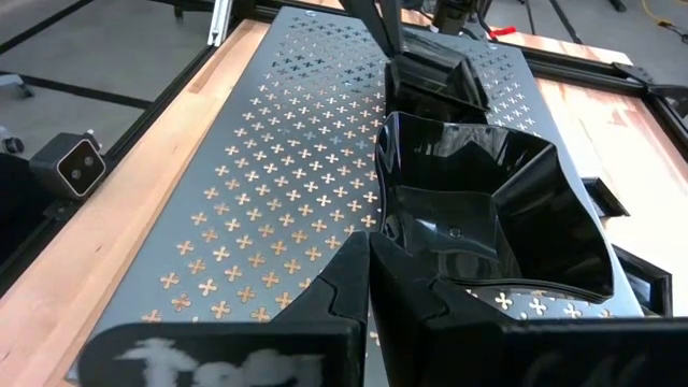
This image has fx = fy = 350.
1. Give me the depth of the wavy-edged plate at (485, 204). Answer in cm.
17.7 cm.
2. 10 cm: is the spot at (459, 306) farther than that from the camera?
No.
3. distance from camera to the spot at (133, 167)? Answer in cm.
37.1 cm.
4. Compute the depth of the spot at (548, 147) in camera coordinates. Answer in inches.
6.5 in.
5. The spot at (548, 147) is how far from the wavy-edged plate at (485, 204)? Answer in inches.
1.5 in.
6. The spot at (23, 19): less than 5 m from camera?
Yes.
